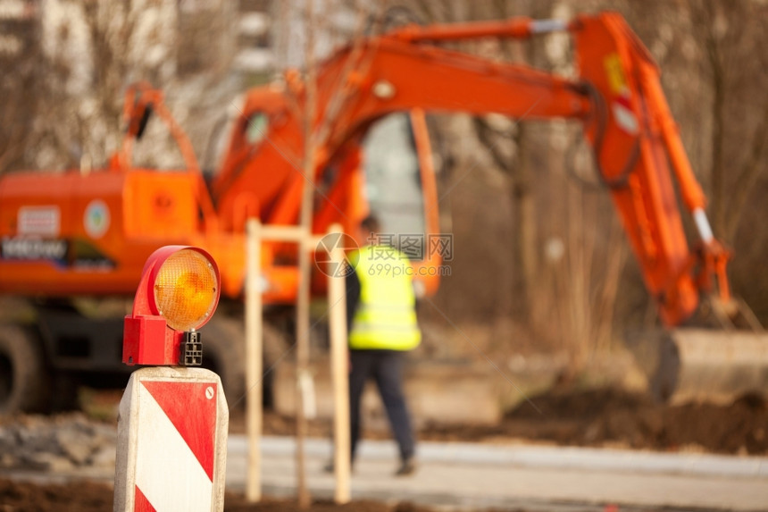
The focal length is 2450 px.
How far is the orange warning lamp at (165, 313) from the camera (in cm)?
662.5
